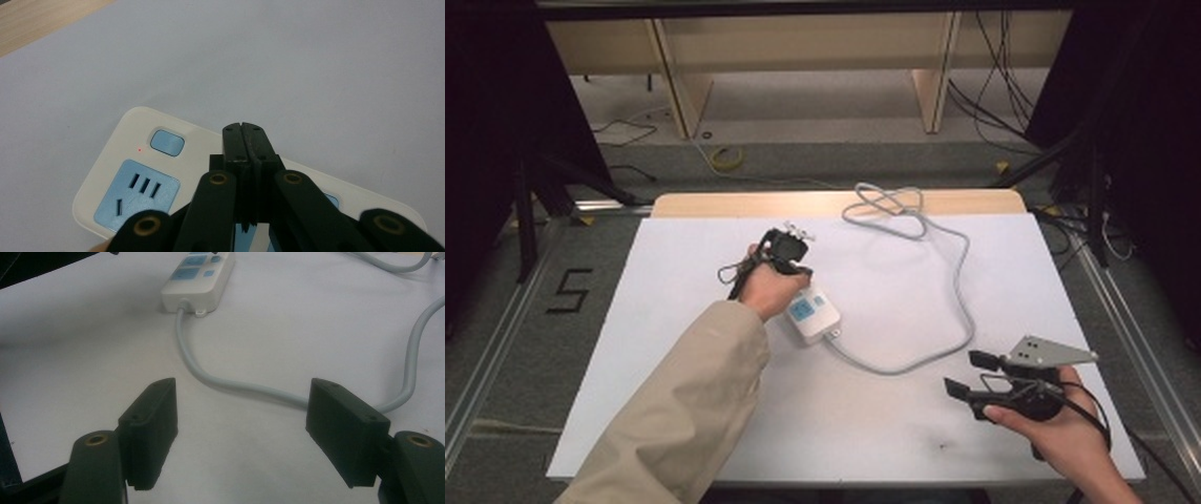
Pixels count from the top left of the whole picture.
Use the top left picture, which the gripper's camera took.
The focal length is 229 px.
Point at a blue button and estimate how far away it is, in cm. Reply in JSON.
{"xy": [167, 143], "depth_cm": 12.6}
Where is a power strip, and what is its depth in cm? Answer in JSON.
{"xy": [126, 173], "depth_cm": 12.0}
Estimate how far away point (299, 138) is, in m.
0.157
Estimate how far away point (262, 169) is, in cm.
7.7
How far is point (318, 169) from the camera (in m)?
0.148
